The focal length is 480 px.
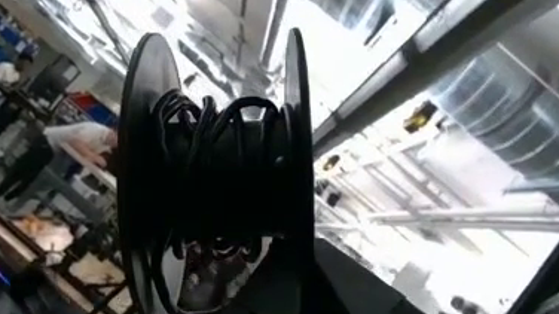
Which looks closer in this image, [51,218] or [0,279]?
[0,279]

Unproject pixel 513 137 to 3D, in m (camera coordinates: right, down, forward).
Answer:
(1.226, -0.100, 2.603)

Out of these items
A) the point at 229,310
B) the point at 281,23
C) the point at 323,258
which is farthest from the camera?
the point at 281,23

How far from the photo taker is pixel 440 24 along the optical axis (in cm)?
167.7

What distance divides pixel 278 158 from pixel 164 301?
4.9 cm

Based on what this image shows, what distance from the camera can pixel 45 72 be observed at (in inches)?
218.46

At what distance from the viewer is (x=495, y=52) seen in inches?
99.56

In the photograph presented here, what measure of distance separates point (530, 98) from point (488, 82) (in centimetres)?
22.5

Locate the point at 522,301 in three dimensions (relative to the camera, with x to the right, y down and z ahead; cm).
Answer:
(34.7, 20.7, 69.8)

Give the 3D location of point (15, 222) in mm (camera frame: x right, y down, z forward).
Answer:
(-1261, 311, 2208)

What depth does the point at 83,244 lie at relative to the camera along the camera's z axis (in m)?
2.431

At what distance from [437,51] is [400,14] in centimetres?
86.3

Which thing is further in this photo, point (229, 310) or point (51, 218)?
point (51, 218)

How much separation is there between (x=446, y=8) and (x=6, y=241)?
6.376ft

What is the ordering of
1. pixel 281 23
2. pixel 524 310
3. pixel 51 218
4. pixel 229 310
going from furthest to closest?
pixel 281 23 → pixel 51 218 → pixel 524 310 → pixel 229 310

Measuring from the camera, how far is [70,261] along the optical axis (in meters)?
2.230

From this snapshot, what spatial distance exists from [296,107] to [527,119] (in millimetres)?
2743

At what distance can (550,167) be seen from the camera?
8.528ft

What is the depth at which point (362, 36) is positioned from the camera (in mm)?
2735

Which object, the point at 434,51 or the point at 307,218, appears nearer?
the point at 307,218

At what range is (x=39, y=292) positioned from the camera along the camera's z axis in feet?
6.491

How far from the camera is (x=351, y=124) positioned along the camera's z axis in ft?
9.987

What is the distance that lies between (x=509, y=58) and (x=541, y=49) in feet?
0.558
